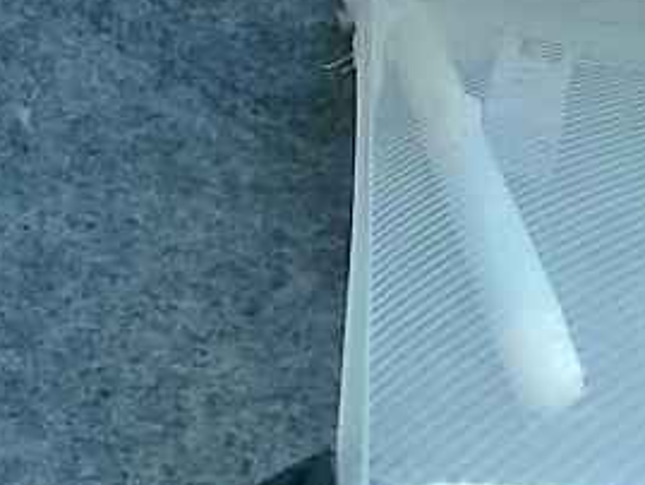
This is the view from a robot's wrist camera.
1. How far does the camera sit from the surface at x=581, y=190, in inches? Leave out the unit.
9.7
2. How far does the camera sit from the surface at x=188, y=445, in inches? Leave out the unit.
10.1
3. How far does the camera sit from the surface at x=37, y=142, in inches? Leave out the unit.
10.6
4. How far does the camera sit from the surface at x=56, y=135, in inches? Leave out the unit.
10.6
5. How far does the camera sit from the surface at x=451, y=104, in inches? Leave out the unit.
9.8
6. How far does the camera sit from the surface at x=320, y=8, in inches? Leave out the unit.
11.0
